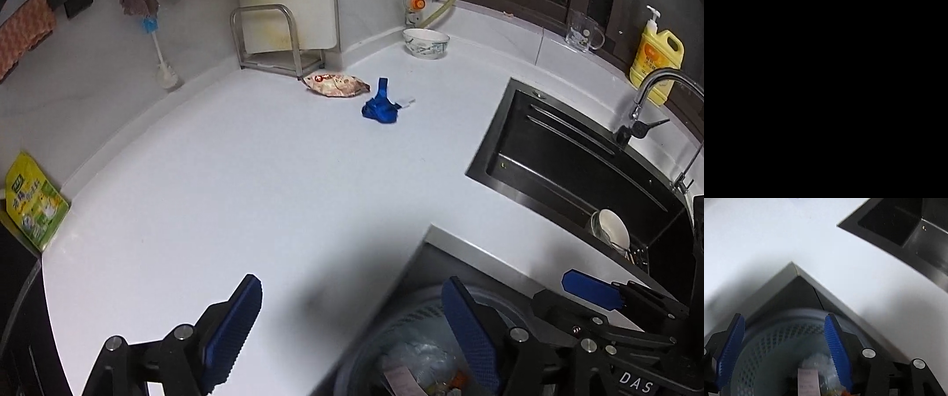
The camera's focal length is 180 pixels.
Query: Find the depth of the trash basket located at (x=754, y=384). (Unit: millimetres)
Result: 324 mm
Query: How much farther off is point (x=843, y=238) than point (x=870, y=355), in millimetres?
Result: 176 mm
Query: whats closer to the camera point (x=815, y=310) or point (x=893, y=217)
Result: point (x=815, y=310)
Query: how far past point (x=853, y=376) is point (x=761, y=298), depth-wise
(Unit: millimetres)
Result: 185 mm
